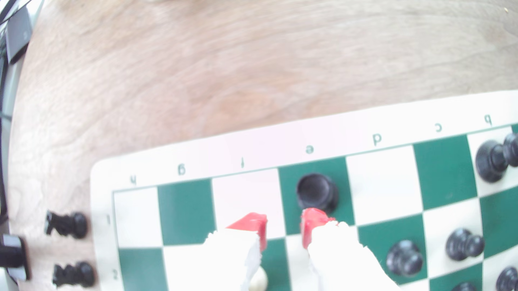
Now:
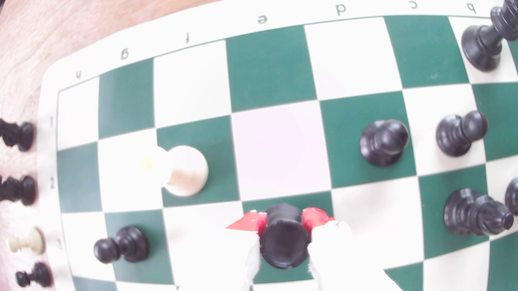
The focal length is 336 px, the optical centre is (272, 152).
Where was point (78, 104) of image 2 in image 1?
[137, 209]
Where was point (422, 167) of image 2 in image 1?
[433, 271]
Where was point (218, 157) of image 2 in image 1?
[275, 269]
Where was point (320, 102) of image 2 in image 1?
[358, 227]
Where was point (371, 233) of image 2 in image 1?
out of view
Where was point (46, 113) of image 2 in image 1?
[101, 209]
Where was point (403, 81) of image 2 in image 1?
[424, 202]
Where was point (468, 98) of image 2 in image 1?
[475, 211]
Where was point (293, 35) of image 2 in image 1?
[337, 166]
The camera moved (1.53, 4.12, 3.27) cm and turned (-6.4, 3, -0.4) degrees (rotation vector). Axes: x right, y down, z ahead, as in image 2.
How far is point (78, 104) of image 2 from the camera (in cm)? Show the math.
Match in image 1: (137, 209)
Lens distortion: too large to triangulate
Estimated depth ~ 15.8 cm
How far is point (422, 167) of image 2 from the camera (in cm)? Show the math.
Match in image 1: (433, 271)
Lens distortion: too large to triangulate
Estimated depth ~ 12.7 cm
